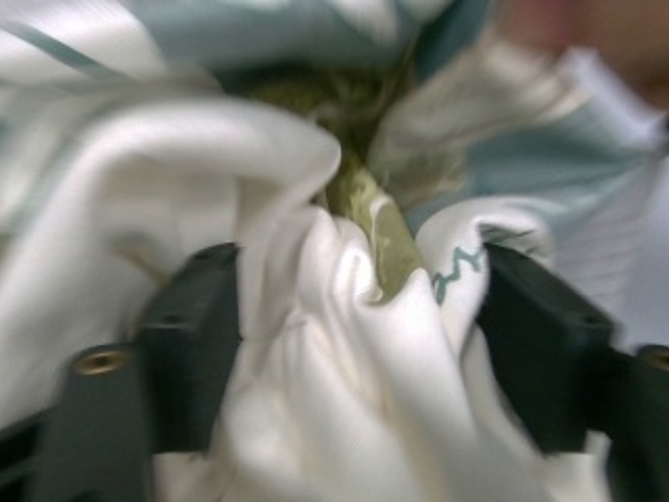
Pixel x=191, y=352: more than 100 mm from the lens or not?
No
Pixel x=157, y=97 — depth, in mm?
96
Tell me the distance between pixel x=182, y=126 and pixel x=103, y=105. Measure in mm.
21
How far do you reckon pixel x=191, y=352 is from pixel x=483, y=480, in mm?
49
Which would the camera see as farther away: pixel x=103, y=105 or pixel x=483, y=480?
pixel x=103, y=105
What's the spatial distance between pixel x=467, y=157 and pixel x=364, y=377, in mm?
51
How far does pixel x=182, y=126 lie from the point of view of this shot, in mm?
89
